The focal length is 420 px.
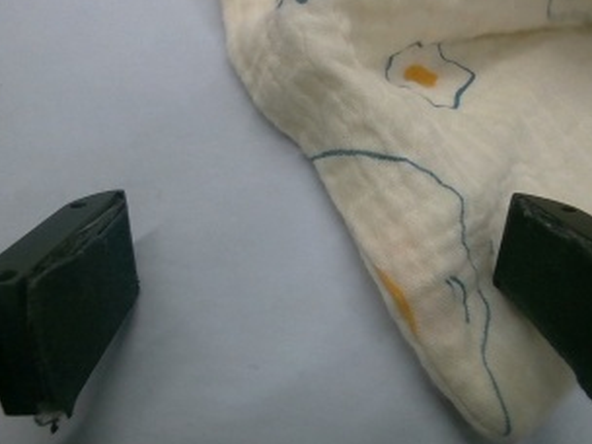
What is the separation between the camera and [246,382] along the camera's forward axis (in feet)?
0.296

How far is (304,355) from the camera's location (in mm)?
93

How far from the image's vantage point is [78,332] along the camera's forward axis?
6.6 centimetres

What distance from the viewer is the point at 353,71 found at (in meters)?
0.123

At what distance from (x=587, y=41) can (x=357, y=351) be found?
147 millimetres

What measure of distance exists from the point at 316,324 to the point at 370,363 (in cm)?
1.5

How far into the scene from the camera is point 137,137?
0.387ft

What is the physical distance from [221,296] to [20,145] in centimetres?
7.1

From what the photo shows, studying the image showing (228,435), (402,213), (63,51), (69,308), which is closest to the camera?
(69,308)

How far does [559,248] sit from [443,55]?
8.3 cm

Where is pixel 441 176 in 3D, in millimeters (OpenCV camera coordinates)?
(38, -12, 111)

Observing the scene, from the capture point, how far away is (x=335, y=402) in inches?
3.53

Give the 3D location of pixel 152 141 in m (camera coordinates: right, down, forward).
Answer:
(-0.040, -0.023, 0.118)

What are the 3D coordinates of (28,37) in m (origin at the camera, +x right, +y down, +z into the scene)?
(-0.084, -0.058, 0.130)

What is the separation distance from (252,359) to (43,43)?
116mm

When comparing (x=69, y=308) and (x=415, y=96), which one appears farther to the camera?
(x=415, y=96)

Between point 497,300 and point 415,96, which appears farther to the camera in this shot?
point 415,96

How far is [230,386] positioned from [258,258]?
3.1 centimetres

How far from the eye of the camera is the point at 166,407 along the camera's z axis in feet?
0.287

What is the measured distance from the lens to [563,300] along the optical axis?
0.291ft

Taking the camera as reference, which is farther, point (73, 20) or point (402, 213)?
point (73, 20)

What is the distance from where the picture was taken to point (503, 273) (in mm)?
106

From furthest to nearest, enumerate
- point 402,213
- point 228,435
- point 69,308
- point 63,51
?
point 63,51, point 402,213, point 228,435, point 69,308
